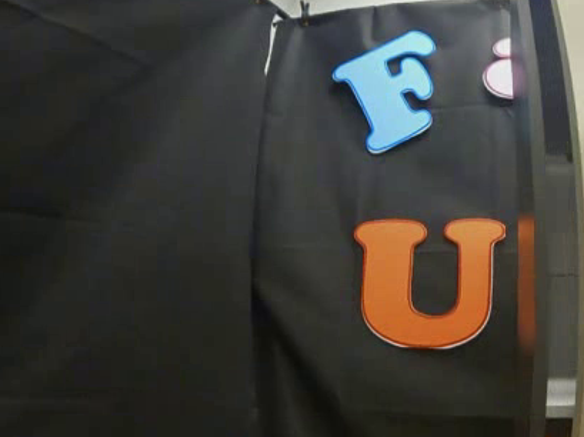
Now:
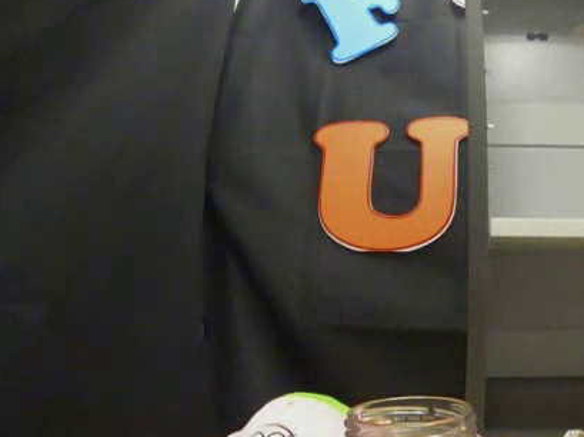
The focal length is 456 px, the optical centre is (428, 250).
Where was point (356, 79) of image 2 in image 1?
[392, 170]
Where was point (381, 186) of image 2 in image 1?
[421, 286]
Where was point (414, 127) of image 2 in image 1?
[452, 228]
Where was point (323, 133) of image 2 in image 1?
[363, 231]
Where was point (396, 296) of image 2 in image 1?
[437, 386]
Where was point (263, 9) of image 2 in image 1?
[293, 83]
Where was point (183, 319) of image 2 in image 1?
[235, 402]
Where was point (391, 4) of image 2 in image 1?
[425, 89]
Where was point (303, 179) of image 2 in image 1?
[345, 276]
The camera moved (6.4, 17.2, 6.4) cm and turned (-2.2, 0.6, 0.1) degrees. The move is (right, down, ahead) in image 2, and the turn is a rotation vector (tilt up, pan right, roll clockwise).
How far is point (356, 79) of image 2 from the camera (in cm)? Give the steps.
Match in image 1: (392, 170)
Lens distortion: too large to triangulate
Depth by eye ≈ 85.7 cm
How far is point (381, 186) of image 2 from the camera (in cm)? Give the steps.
Match in image 1: (421, 286)
Lens distortion: too large to triangulate
Depth by eye ≈ 80.6 cm
